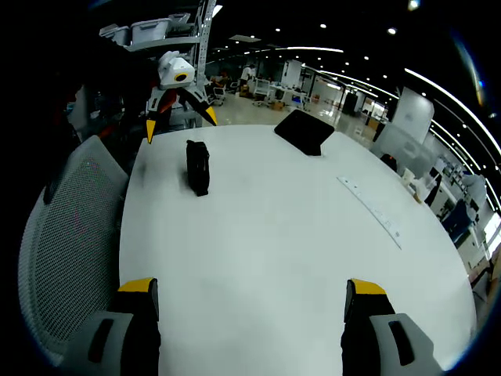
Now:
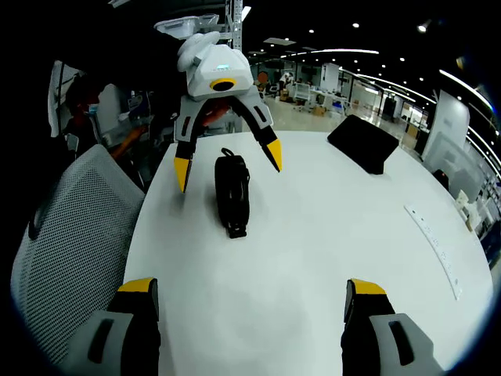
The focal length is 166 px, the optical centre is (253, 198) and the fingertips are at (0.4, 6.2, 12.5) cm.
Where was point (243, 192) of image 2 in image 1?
[205, 164]
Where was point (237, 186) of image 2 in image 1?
[201, 159]
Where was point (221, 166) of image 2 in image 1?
[192, 148]
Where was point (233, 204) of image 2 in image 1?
[199, 172]
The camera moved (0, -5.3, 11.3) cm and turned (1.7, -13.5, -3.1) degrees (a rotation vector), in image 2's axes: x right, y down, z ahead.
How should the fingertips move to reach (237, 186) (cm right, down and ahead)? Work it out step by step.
Same point in image 1: (201, 159)
Lens distortion: too large to triangulate
Depth by eye ≈ 22.6 cm
Right of the camera = (x - centre x) · depth / focal length = (237 - 253) · 22.6 / 166 = -2.2 cm
Down from the camera = (y - centre y) · depth / focal length = (186 - 198) · 22.6 / 166 = -1.6 cm
From the fingertips = (right, down, depth) - fingertips = (-2.2, -1.6, 22.6) - (0.4, 6.2, 12.5) = (-2.6, -7.8, 10.1) cm
Would closing now pinch that exact spot? no
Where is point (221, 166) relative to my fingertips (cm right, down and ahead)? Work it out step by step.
Same point in image 1: (192, 148)
Lens distortion: too large to triangulate
Depth by eye ≈ 23.0 cm
Right of the camera ≈ -4.4 cm
Down from the camera ≈ -4.6 cm
From the fingertips = (right, down, depth) - fingertips = (-4.4, -4.6, 23.0) - (0.4, 6.2, 12.5) = (-4.8, -10.8, 10.5) cm
Would closing now pinch that exact spot? no
